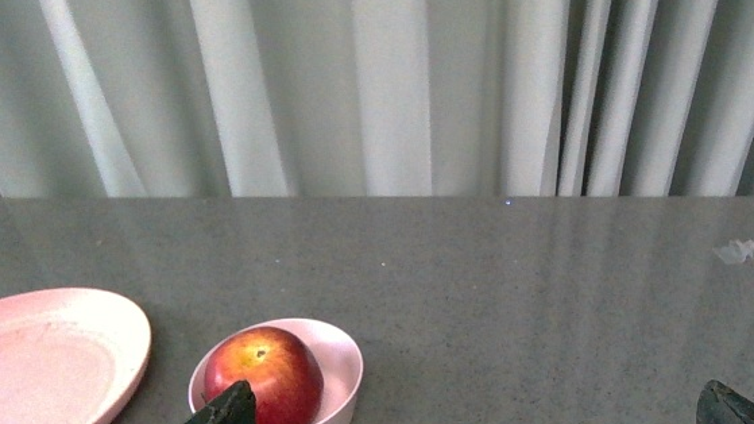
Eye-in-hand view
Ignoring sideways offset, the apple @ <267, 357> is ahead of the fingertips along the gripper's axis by 20.3cm.
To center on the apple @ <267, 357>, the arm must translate left.
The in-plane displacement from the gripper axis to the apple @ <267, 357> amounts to 11.7cm to the left and 15.3cm down.
